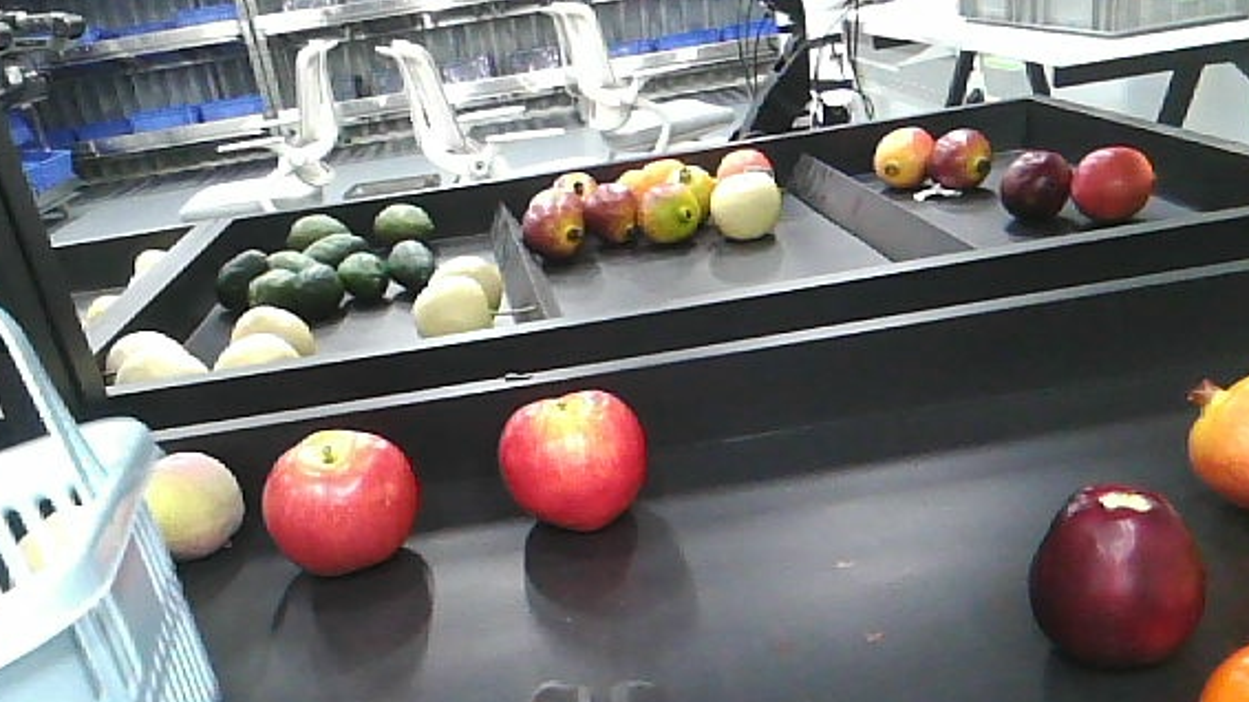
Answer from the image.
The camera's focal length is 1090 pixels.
> Find the distance between the basket at (56, 687) and the dark apple at (1115, 572). Measure in cm. Reply in plain English.
Looks like 44.1 cm.
> What gripper opening do I need for the bright apple at (340, 504)? Measure in cm. Reply in plain English.
9.8 cm wide.
